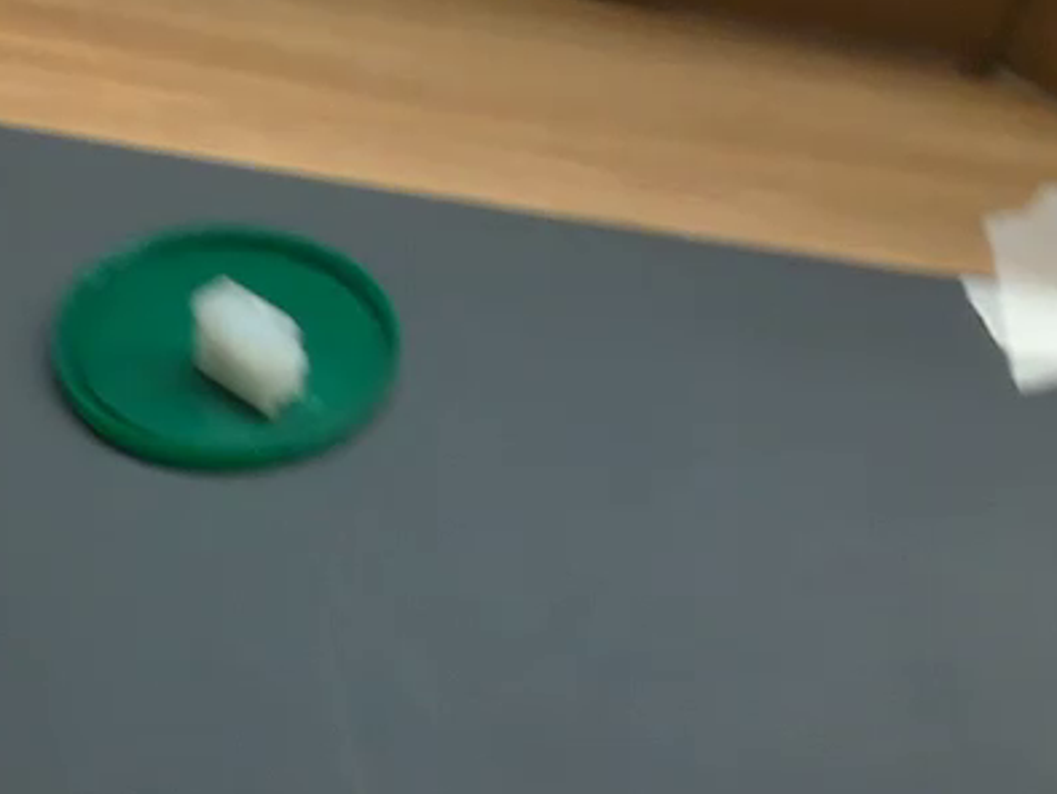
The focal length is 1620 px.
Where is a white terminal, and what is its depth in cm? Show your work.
Pixel: (248, 339)
Edge pixels: (191, 308), (305, 384)
Apparent size = √((305 - 191)² + (384 - 308)²) = 137 px
True size ≈ 3.4 cm
Distance from the camera = focal length × true size / apparent size = 1620 × 3.4 / 137 = 40.2 cm
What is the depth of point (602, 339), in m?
0.43
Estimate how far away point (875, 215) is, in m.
0.47
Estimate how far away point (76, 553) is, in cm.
36.3
